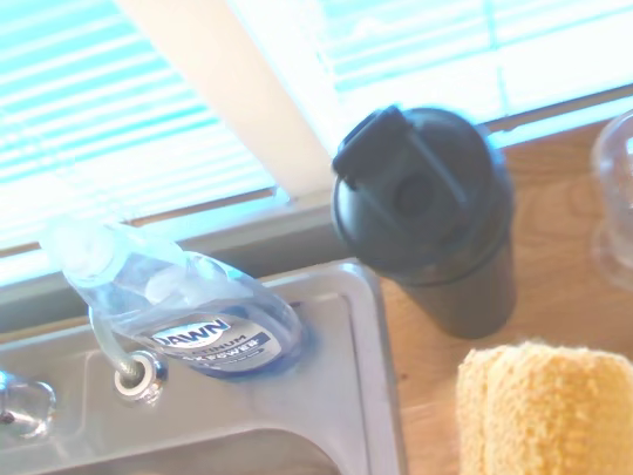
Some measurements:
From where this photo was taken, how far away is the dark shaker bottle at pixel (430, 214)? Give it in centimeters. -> Approximately 34.3 cm.
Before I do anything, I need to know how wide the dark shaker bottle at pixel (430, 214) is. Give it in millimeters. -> I'd say 95 mm.
